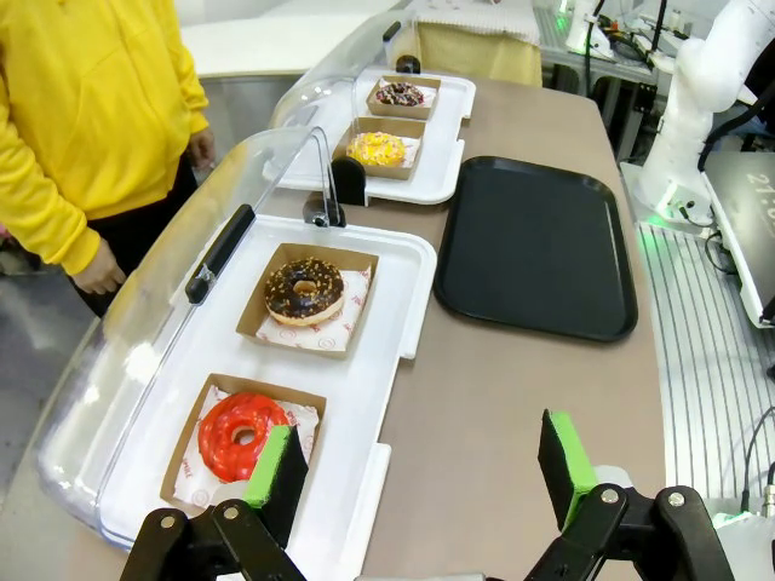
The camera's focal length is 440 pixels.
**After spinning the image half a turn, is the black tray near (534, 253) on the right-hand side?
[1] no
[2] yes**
[1]

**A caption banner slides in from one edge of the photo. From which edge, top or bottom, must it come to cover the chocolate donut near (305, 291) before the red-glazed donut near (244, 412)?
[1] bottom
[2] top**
[2]

